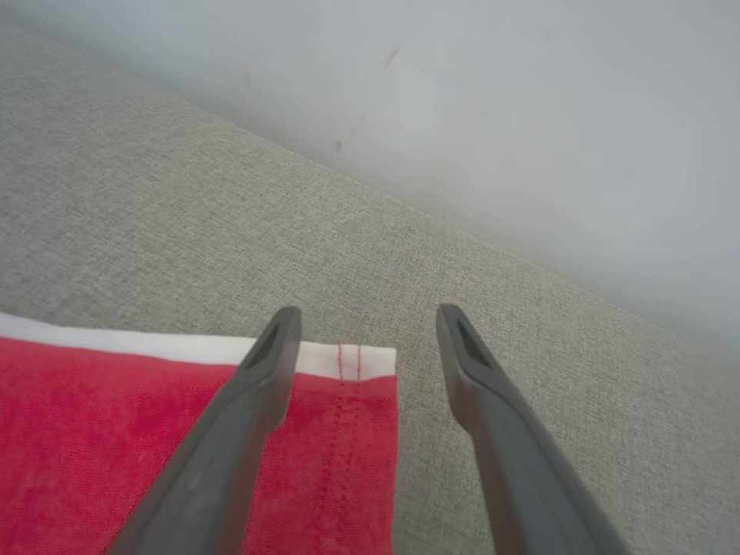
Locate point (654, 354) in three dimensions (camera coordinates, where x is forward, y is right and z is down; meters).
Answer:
(0.163, 0.130, 0.035)

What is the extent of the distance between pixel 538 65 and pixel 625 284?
0.188 m

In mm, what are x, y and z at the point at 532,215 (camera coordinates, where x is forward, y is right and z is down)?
(301, 130, -50)

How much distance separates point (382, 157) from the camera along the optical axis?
12.77 inches

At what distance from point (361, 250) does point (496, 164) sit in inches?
6.82

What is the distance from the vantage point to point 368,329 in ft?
0.461

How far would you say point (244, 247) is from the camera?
0.152 meters

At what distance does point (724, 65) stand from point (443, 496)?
0.260 m

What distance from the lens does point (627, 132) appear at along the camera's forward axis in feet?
0.775

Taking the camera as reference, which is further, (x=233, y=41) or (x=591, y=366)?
(x=233, y=41)

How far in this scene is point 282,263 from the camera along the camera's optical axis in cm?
15.1

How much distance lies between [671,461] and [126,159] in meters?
0.254

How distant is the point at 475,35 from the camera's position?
9.37 inches

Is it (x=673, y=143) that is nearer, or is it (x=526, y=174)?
(x=673, y=143)

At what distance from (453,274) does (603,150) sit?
164 mm

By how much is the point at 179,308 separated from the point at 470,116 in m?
0.232

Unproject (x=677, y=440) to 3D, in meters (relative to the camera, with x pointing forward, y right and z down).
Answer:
(0.136, 0.121, 0.064)

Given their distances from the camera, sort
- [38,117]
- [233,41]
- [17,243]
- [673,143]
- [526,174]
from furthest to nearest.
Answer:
1. [233,41]
2. [526,174]
3. [673,143]
4. [38,117]
5. [17,243]

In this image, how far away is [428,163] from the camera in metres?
0.311

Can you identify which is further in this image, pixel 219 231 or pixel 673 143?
pixel 673 143

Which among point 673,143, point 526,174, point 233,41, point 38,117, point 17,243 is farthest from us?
point 233,41

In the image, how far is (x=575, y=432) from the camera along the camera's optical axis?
129 mm

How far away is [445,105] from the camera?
0.274 m
